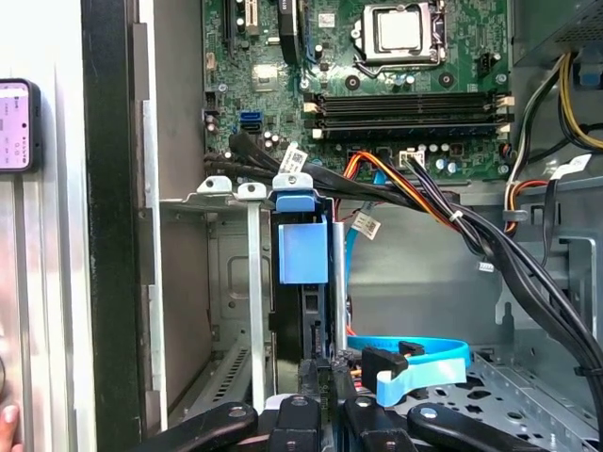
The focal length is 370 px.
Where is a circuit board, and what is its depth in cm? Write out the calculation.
Position in the image: (476, 23)
Endpoints: (205, 89), (508, 89)
Size in the image = 508 - 205 = 303 px
Real size ≈ 24.5 cm
Distance = focal length × real size / size in the image = 370 × 24.5 / 303 = 29.9 cm
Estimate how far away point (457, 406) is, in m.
0.236
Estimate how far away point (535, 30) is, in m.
0.277
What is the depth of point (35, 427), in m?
0.335
